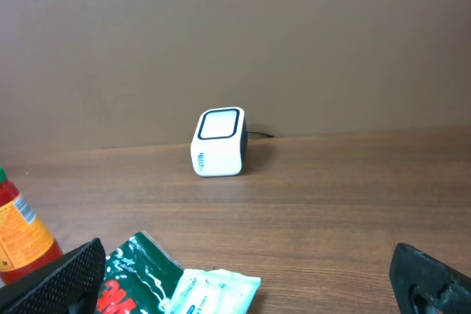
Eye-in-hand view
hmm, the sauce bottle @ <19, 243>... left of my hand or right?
Left.
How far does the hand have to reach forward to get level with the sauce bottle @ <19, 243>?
Around 6.7 inches.
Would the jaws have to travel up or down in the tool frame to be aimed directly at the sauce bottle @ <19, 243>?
Down.
